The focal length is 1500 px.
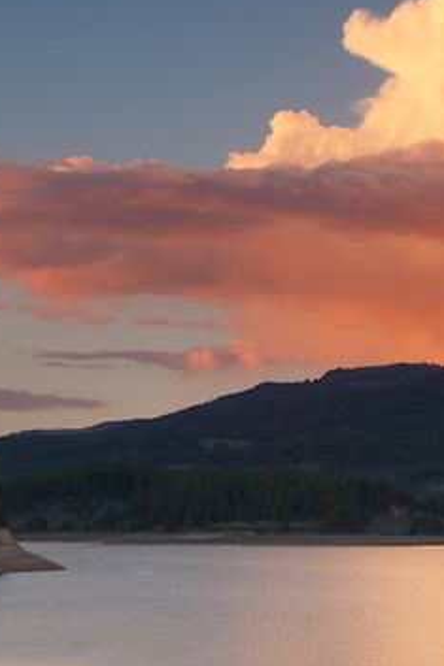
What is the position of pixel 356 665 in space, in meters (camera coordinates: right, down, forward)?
(4.57, 11.36, 50.80)

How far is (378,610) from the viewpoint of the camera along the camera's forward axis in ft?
256

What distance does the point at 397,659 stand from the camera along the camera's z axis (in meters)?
52.8

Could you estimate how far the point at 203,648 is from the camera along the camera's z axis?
186 feet

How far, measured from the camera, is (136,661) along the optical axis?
52.0 meters

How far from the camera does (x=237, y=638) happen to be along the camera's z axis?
6086 cm

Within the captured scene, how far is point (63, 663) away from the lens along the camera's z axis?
51.5 meters

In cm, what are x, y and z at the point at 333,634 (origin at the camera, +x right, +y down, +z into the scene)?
(471, 1281, 6312)

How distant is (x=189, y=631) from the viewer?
64.9 m

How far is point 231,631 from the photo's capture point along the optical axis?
212 feet

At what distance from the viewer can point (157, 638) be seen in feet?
201

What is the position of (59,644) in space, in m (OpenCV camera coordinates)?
(-6.33, 12.18, 58.66)
